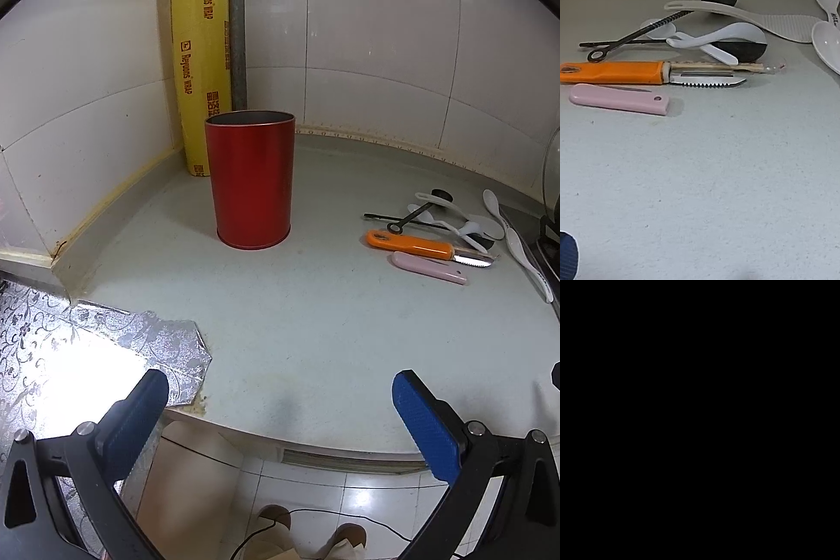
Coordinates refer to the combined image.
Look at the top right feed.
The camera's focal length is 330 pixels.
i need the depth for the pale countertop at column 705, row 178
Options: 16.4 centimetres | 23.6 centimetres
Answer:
23.6 centimetres
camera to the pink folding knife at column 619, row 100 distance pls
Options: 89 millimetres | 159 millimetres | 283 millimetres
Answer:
283 millimetres
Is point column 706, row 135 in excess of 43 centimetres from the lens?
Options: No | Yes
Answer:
No
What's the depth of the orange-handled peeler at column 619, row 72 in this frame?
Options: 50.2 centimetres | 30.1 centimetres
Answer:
30.1 centimetres
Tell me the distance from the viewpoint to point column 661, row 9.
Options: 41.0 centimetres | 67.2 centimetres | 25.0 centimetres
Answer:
41.0 centimetres
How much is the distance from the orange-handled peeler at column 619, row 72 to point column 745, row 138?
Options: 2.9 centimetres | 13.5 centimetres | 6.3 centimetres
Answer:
13.5 centimetres
